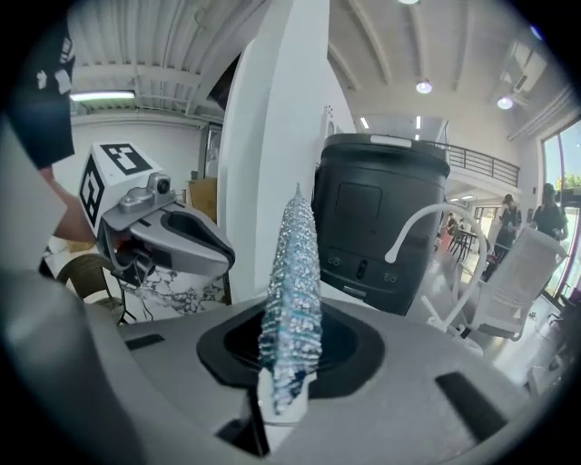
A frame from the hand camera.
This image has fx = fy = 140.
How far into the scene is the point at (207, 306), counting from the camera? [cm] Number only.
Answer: 58.5
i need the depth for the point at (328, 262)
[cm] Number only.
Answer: 56.8
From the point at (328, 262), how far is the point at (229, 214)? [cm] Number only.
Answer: 44.4
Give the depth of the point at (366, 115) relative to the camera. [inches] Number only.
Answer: 166.1
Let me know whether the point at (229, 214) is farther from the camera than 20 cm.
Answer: Yes.
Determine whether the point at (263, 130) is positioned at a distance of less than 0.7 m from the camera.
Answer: Yes.
